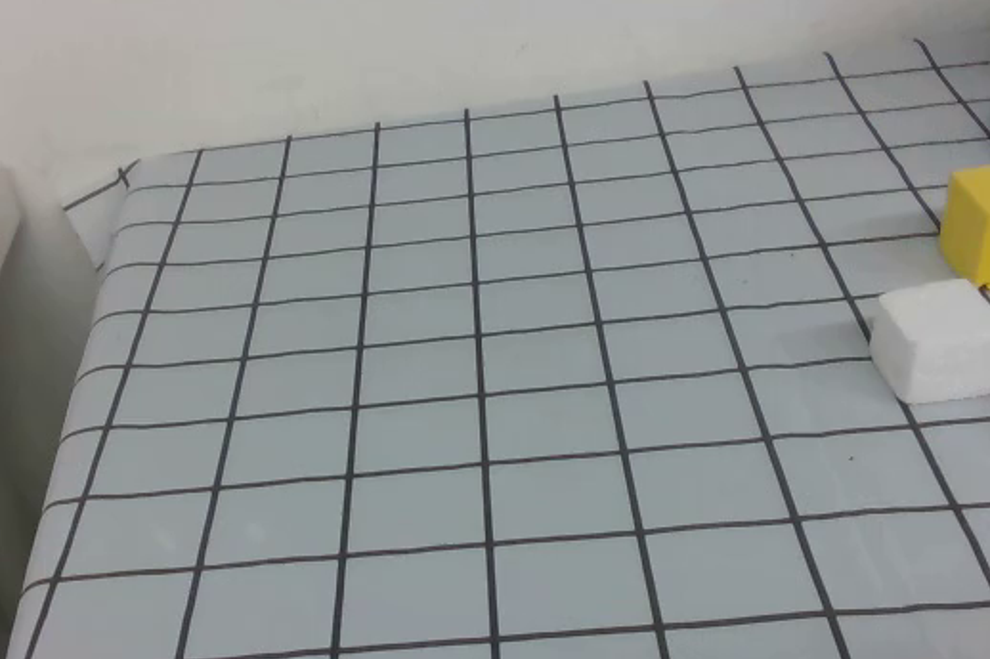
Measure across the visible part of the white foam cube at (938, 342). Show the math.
Real size ≈ 4.0 cm
Opposite edges: (930, 285), (947, 400)
Size in the image = √((947 - 930)² + (400 - 285)²) = 116 px
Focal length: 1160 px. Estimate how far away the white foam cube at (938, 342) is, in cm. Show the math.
Depth = focal length × real size / size in the image = 1160 × 4.0 / 116 = 40.0 cm
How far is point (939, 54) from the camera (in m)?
0.607
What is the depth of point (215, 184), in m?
0.598
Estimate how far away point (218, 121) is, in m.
0.626
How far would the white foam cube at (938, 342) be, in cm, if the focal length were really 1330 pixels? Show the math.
Depth = focal length × real size / size in the image = 1330 × 4.0 / 116 = 45.9 cm
